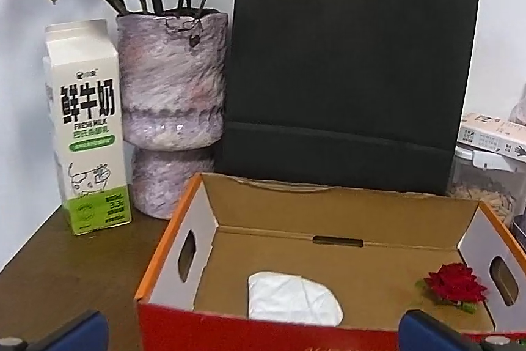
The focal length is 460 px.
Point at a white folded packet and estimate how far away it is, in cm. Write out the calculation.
Position in the image: (295, 296)
Endpoints: (247, 295), (339, 303)
Apparent size = √((339 − 247)² + (303 − 295)²) = 92 px
Real size ≈ 8.2 cm
Distance = focal length × real size / apparent size = 460 × 8.2 / 92 = 41.0 cm
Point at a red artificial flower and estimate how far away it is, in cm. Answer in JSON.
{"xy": [452, 284], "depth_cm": 39.8}
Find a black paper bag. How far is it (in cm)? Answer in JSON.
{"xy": [347, 69], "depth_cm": 44.2}
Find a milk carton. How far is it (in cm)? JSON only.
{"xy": [85, 127], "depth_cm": 44.6}
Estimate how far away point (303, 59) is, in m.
0.444
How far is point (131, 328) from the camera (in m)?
0.367
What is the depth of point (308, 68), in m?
0.448
